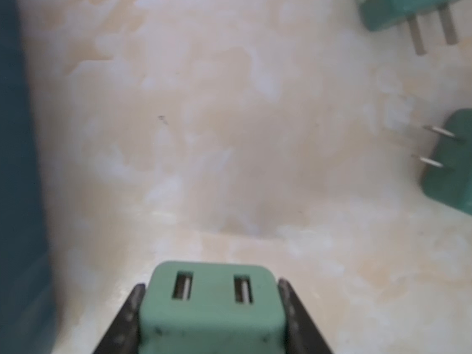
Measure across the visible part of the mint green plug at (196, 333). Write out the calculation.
Actual span ~ 3.3 cm
Opposite edges: (140, 333), (284, 335)
Apparent span = sqrt((284 - 140)**2 + (335 - 333)**2) = 144 px
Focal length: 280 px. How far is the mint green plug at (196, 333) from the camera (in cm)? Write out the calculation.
Depth = focal length * actual span / apparent span = 280 * 3.3 / 144 = 6.4 cm
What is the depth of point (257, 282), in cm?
7.8
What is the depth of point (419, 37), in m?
0.125
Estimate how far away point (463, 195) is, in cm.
10.7
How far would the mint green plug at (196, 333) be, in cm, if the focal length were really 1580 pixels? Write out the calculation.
Depth = focal length * actual span / apparent span = 1580 * 3.3 / 144 = 36.2 cm
